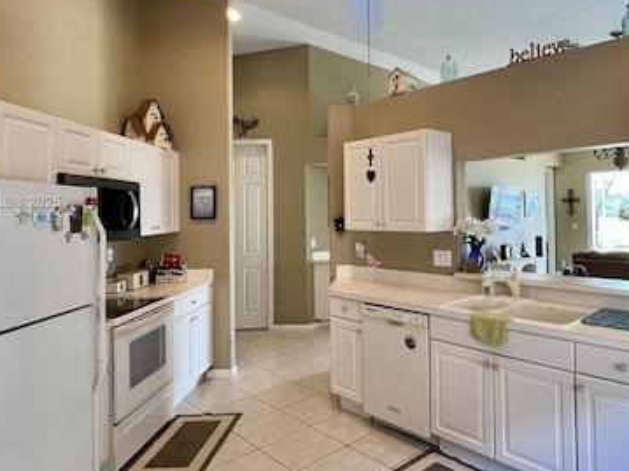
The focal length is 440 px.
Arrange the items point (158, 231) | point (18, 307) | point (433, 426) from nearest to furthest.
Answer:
point (18, 307) → point (433, 426) → point (158, 231)

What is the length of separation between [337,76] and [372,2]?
380cm

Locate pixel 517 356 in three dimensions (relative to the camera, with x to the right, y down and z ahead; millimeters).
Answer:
(1095, 643, 2245)

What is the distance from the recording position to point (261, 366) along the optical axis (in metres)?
4.66

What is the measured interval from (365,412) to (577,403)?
5.29 feet

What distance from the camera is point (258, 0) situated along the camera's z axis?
4.20 m

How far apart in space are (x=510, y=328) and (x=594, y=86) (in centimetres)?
152

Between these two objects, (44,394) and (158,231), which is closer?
(44,394)

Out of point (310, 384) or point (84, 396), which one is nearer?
point (84, 396)

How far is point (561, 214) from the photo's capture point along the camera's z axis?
22.8 ft

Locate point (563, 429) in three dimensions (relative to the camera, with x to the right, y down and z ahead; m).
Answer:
(1.25, 0.97, 2.08)

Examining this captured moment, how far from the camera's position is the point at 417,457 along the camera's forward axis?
281 cm

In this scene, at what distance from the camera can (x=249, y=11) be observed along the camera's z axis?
4516 mm

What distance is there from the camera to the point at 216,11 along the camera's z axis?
4.14m

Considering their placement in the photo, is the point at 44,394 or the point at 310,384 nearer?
the point at 44,394

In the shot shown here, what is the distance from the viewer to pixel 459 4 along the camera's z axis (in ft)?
12.2

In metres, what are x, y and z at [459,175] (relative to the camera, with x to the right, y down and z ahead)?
(1.14, -0.46, 3.23)

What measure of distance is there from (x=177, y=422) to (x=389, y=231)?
6.90ft

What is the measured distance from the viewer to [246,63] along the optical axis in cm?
586

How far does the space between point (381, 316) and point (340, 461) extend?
0.91m

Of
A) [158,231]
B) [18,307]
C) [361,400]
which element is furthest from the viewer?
[158,231]

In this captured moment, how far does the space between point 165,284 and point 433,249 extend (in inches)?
90.4

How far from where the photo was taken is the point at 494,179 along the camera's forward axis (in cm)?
442
